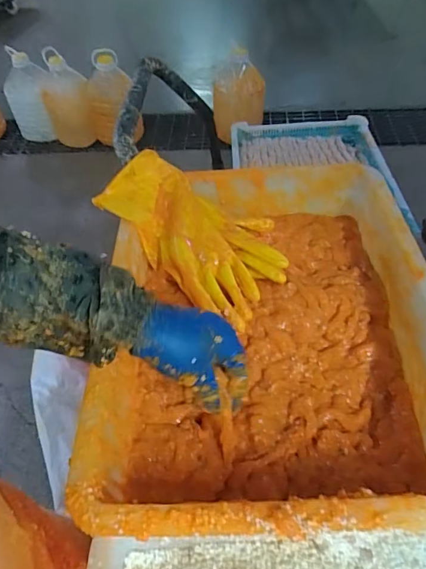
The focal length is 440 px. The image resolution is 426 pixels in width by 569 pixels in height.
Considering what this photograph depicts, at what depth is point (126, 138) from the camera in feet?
2.83

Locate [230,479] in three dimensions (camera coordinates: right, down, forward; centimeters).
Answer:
(1.9, 21.1, 47.4)

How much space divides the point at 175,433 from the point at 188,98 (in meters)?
1.21

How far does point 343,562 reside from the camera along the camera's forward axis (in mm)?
365

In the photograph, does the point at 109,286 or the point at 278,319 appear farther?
the point at 278,319

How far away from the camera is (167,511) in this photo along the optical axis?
1.165ft

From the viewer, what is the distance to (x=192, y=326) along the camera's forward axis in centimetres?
40.3

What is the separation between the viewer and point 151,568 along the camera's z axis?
0.39m

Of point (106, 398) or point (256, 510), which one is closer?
point (256, 510)

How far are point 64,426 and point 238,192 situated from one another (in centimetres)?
51.3

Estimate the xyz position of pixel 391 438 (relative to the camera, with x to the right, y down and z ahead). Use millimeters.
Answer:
(213, 183, 522)

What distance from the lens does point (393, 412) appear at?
0.54 m

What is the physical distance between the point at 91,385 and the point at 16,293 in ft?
0.42

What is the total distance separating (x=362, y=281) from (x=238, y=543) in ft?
1.31

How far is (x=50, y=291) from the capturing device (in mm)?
373

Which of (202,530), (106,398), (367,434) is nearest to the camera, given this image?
(202,530)

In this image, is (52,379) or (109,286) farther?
(52,379)

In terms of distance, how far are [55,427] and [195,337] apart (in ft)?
1.65

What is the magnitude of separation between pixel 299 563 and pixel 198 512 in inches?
3.96

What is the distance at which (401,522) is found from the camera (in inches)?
13.62

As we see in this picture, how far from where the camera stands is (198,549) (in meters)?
0.39

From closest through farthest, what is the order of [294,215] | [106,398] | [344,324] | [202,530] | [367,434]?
[202,530] → [106,398] → [367,434] → [344,324] → [294,215]

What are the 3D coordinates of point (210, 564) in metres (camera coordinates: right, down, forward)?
(-0.002, 0.242, 0.379)
